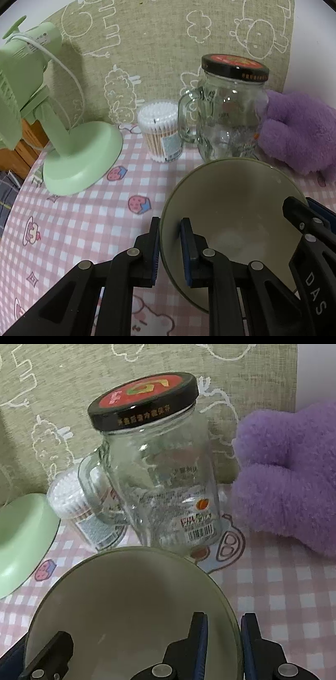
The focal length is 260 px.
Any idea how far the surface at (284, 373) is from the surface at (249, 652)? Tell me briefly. About 21.9cm.
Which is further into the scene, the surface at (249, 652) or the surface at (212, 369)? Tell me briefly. The surface at (212, 369) lies farther out.
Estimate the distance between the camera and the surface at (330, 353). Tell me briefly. The depth is 15.9cm.
